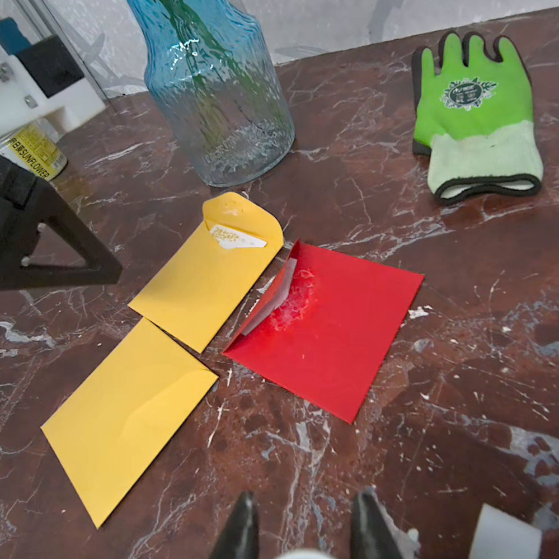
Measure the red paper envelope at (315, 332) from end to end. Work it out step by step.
Actual span ~ 10.8 cm
Edge pixels: (287, 389), (353, 257)
Apparent span = sqrt((353 - 287)**2 + (389 - 257)**2) = 148 px
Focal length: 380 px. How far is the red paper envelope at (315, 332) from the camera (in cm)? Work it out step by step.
Depth = focal length * actual span / apparent span = 380 * 10.8 / 148 = 27.7 cm
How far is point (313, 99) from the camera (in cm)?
47.3
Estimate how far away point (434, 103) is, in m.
0.352
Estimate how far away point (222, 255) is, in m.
0.347
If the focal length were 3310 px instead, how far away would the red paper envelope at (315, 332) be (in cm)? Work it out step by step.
Depth = focal length * actual span / apparent span = 3310 * 10.8 / 148 = 241.5 cm
